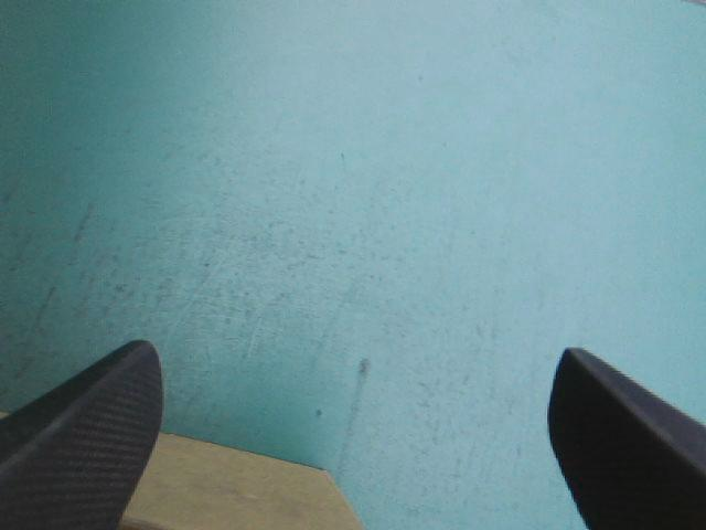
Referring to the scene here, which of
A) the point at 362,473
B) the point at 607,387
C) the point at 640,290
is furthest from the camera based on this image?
the point at 640,290

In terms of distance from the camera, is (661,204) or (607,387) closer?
(607,387)

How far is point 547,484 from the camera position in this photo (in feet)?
1.135

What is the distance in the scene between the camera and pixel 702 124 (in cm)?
44.9

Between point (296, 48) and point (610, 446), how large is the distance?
1.181 ft

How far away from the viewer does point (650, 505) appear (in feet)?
0.282

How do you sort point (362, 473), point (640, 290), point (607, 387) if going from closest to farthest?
point (607, 387) < point (362, 473) < point (640, 290)

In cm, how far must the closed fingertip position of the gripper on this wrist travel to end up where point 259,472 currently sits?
17.2

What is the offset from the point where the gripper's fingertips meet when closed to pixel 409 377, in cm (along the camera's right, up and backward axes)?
(3.6, -5.6, -22.7)

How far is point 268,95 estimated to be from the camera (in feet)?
1.265

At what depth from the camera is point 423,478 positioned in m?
0.334

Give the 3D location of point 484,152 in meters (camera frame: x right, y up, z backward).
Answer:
(0.099, 0.064, -0.405)

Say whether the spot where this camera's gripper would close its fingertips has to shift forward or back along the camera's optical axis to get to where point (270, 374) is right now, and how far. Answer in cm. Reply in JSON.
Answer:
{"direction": "forward", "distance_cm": 21.2}

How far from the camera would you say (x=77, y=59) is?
1.198ft

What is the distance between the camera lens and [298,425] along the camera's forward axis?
0.329m

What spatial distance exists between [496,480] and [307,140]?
25.4 centimetres

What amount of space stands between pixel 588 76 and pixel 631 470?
1.360 ft

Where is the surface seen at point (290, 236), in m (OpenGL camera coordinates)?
(-0.041, 0.001, -0.361)

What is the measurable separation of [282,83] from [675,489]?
1.172ft

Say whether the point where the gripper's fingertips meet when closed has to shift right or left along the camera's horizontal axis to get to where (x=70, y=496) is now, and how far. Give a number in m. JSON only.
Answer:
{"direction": "left", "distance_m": 0.046}

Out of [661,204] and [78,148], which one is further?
[661,204]

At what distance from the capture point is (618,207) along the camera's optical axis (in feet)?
1.353

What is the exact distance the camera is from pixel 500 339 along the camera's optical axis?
0.367m

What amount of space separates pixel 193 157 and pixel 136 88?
6.1 cm

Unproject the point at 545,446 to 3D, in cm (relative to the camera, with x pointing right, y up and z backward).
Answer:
(12.4, -13.3, -35.3)

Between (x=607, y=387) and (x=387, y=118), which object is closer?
(x=607, y=387)
